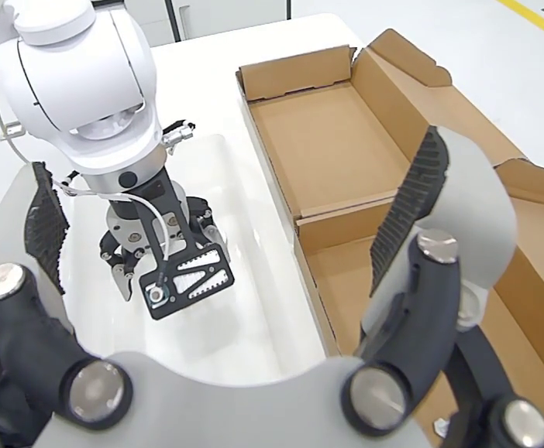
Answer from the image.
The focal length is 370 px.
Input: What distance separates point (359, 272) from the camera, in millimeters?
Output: 475
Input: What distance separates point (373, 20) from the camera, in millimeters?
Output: 1964
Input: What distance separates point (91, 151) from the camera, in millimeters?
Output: 282
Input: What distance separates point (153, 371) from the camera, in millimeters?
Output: 67
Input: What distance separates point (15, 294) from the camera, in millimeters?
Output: 74
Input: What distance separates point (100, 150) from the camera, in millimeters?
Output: 283
